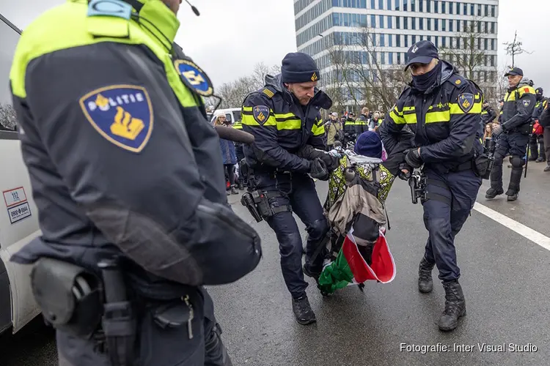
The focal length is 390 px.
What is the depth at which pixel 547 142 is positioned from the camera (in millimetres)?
8258

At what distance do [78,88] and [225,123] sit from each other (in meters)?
8.57

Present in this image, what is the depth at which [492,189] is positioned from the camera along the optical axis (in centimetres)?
679

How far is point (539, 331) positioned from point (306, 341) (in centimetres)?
163

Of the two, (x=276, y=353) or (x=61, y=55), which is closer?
(x=61, y=55)

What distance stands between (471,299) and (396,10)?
84.5 meters

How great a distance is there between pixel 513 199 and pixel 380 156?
14.4 feet

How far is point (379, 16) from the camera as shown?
252 ft

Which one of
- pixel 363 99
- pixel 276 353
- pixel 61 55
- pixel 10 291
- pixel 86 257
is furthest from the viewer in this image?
pixel 363 99

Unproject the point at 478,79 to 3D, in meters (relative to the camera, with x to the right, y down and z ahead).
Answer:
(15.79, -8.05, 30.22)

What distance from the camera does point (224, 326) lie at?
3.16 m

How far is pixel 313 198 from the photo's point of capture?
3.38 meters

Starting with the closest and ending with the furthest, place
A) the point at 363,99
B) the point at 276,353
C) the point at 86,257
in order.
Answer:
1. the point at 86,257
2. the point at 276,353
3. the point at 363,99

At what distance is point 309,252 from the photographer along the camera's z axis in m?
3.58

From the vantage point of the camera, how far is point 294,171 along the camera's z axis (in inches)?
127

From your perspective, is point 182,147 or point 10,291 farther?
point 10,291

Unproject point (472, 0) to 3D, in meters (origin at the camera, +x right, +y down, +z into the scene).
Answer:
(40.55, -37.54, 79.94)

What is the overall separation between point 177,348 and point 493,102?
2758cm

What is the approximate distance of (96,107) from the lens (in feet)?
2.89

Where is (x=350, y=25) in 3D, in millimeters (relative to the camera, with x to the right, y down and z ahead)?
(14284, -29740, 73312)

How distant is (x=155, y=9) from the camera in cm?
111

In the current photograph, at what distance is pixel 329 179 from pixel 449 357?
162 cm

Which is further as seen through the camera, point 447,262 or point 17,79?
point 447,262
